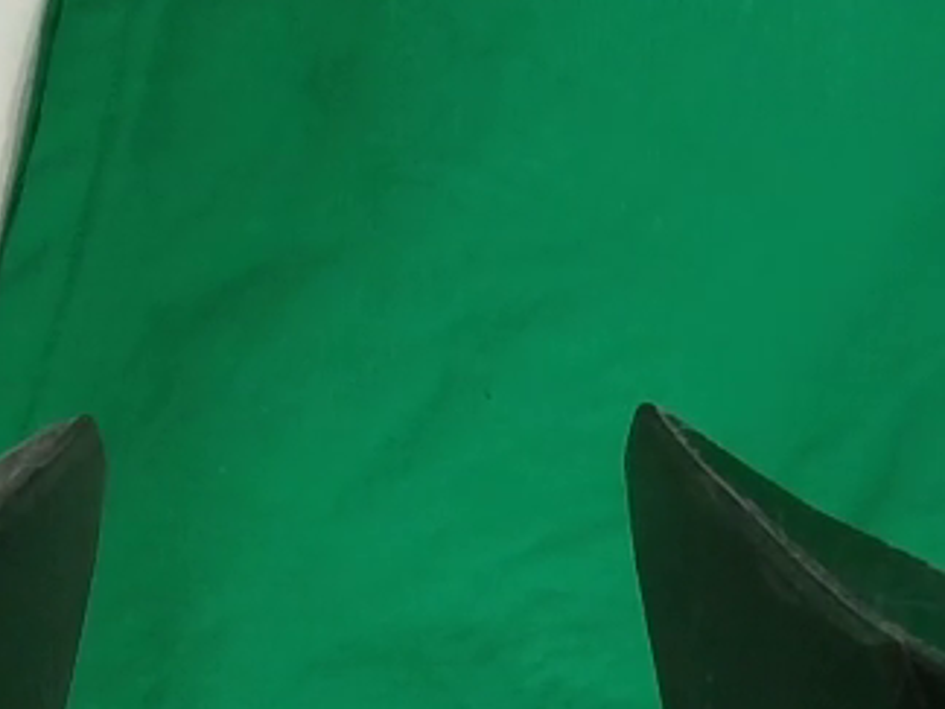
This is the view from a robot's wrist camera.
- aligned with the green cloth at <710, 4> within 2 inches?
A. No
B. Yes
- A
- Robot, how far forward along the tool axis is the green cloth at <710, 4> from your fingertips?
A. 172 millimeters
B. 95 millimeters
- A
